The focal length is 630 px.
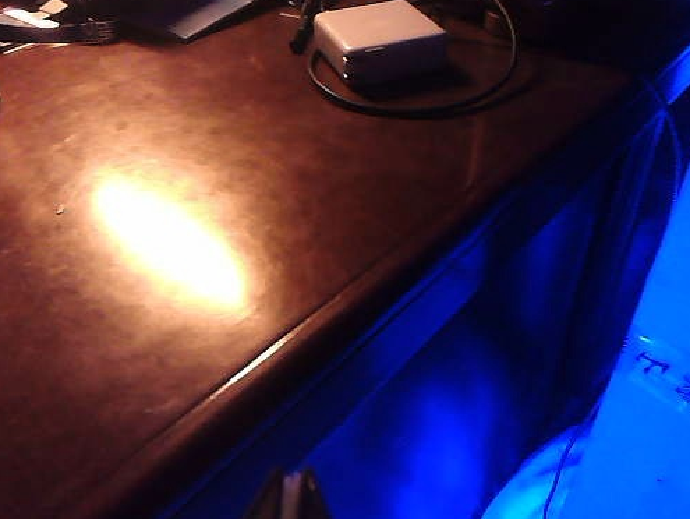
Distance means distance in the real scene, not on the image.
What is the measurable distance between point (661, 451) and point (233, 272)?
359mm

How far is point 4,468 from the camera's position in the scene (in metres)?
0.214

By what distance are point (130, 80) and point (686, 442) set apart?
47.5 cm

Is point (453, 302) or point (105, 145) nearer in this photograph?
point (453, 302)

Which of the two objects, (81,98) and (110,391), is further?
(81,98)

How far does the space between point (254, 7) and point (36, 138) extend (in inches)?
10.71

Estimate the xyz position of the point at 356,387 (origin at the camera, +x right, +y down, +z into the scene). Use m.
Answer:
(0.005, 0.056, 0.283)

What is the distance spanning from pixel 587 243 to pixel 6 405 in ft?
2.503

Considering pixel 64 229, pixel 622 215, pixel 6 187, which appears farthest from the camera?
pixel 622 215

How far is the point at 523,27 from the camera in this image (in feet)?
1.634

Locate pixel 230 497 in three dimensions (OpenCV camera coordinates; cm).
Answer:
(-4.2, 8.7, 23.9)

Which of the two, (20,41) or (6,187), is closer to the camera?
(6,187)

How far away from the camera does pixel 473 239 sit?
32.7cm

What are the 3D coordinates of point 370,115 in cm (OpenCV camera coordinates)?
(1.6, -9.5, 41.2)

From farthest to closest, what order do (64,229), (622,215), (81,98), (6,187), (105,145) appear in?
(622,215) > (81,98) > (105,145) > (6,187) > (64,229)

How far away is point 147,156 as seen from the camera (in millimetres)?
376

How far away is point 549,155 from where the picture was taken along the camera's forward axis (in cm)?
37.4

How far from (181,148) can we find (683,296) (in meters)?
0.325

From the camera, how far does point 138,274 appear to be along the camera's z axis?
292mm

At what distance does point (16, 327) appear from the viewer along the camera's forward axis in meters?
0.266

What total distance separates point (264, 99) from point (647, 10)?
1.116 feet

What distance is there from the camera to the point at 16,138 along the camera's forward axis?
0.397 meters

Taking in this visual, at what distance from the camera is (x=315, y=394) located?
26.1 centimetres
